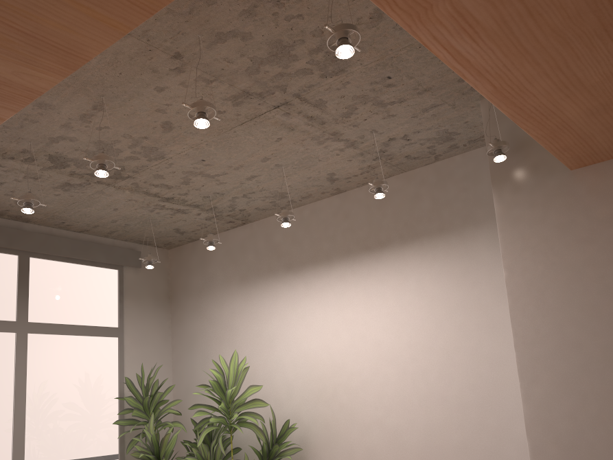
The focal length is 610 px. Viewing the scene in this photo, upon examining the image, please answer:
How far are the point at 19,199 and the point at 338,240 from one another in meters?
2.54

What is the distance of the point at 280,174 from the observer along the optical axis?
4.80 m

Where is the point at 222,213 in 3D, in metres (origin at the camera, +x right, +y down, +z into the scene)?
(-0.78, -0.15, 5.66)

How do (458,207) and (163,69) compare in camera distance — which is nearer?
(163,69)

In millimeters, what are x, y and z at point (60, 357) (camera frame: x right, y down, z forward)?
(-2236, 1157, 5442)

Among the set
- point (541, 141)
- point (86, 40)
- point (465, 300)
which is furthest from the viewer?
point (465, 300)

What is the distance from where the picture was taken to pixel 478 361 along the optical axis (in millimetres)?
4268

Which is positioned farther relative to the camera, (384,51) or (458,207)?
(458,207)

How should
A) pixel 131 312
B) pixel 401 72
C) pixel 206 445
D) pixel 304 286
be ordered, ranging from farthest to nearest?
1. pixel 131 312
2. pixel 304 286
3. pixel 206 445
4. pixel 401 72

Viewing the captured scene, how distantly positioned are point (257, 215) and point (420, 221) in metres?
1.70

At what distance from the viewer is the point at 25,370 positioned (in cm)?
516

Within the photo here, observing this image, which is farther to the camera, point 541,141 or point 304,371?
point 304,371

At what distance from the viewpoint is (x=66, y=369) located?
546 centimetres

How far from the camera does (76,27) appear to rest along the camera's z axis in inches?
63.9

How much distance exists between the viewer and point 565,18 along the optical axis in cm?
204

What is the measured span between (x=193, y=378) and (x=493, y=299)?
327cm

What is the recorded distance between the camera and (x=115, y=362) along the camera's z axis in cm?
586

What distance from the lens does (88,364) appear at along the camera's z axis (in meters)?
5.64

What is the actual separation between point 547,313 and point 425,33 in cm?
194

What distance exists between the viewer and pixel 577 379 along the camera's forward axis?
3.17 m

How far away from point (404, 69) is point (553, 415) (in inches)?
81.1

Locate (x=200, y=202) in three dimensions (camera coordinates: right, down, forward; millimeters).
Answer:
(-928, -233, 5321)

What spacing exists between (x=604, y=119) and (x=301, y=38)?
1.48m
